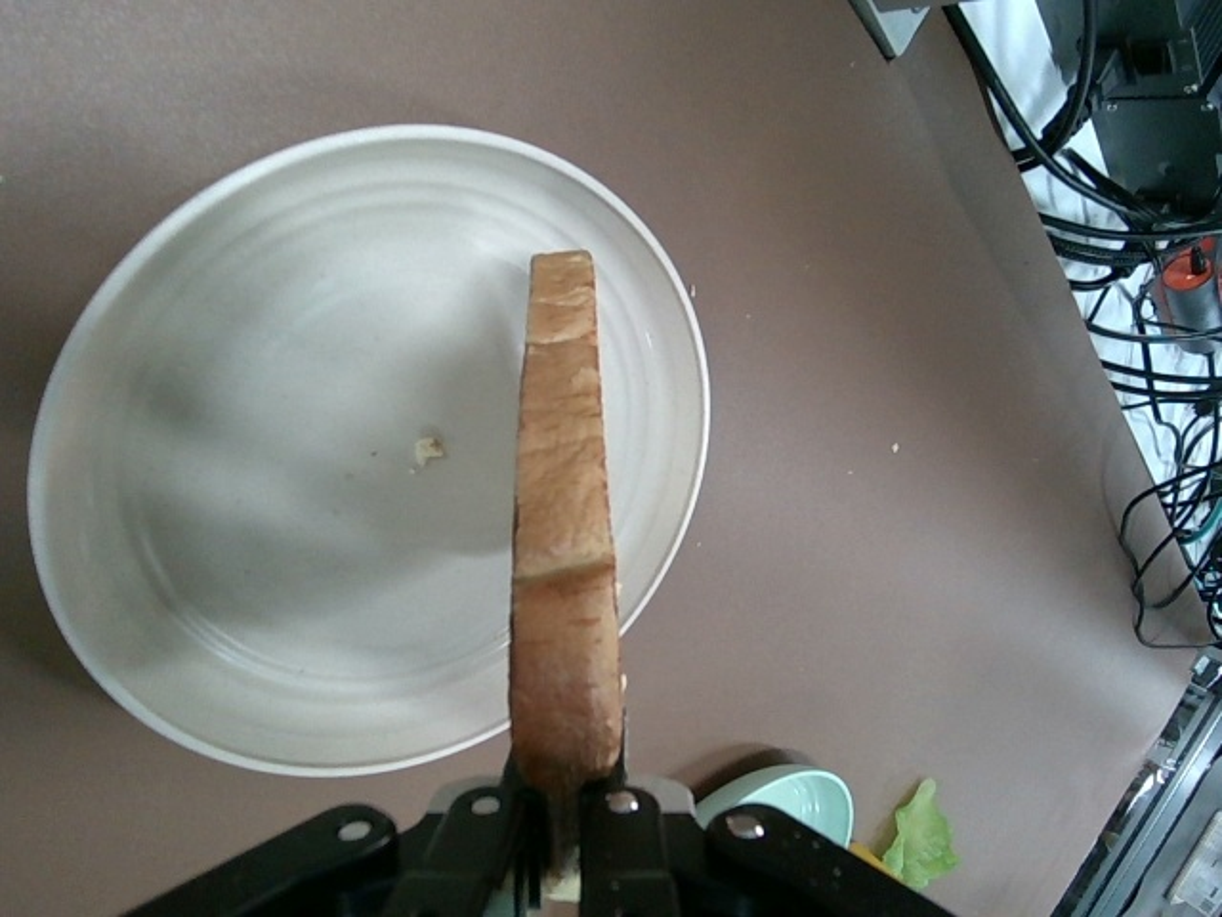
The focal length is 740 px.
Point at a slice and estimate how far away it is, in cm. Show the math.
Location: (568, 575)
Edges: (514, 528), (611, 528)
Size in the image = 611 − 514 = 97 px
Physical size ≈ 1.7 cm
Distance from the camera = focal length × physical size / size in the image = 740 × 1.7 / 97 = 13.0 cm
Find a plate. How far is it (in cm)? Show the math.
Location: (231, 497)
Edges: (88, 672), (644, 225)
Size in the image = √((644 − 88)² + (672 − 225)²) = 713 px
Physical size ≈ 19.2 cm
Distance from the camera = focal length × physical size / size in the image = 740 × 19.2 / 713 = 19.9 cm
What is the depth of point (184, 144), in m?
0.177
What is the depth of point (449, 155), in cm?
19.4
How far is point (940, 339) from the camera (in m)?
0.392
